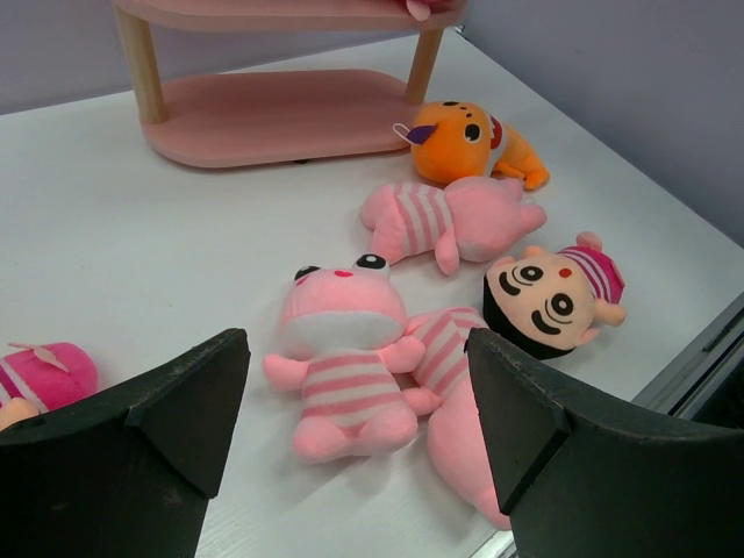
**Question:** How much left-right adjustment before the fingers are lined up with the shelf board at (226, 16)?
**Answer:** 13.0 cm to the left.

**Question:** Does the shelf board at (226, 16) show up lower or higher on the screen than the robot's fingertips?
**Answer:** Higher.

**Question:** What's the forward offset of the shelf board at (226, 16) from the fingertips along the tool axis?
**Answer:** ~36.9 cm.

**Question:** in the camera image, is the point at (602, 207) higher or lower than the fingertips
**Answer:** Higher.

